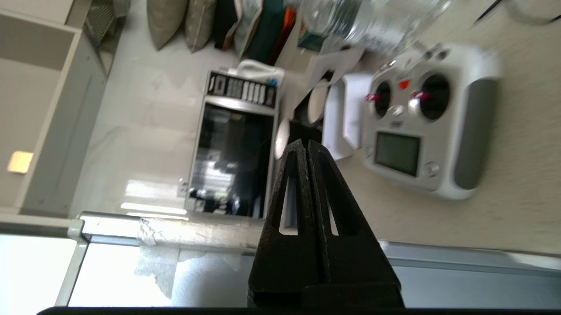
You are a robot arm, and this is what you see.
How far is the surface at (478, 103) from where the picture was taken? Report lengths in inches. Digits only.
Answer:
10.5
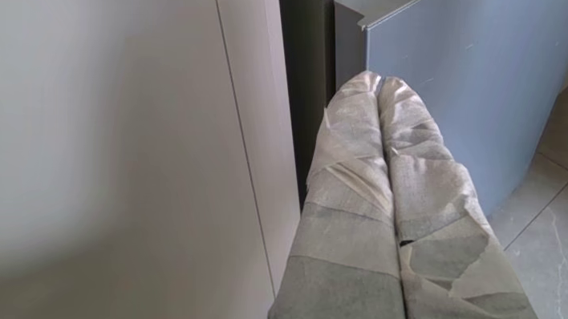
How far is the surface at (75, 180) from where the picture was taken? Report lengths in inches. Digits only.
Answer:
17.8
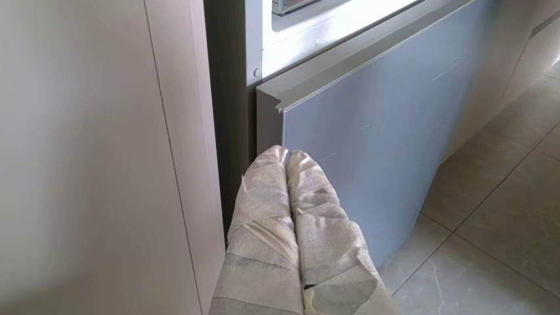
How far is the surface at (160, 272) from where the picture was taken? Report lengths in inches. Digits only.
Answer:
23.5
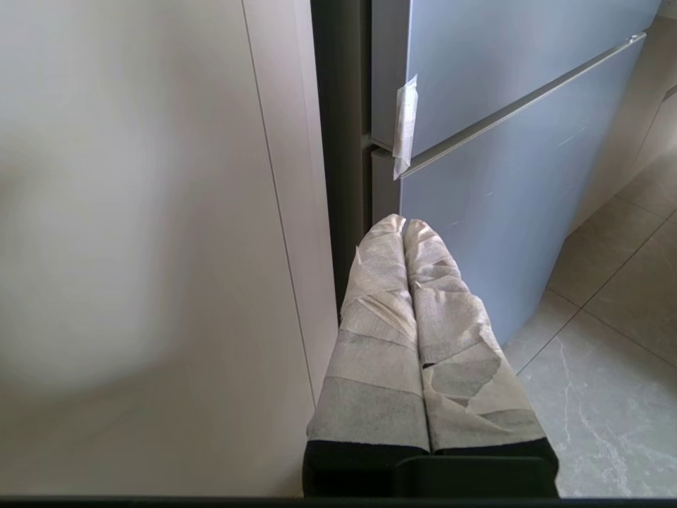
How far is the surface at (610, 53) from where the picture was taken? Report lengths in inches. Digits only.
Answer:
27.3
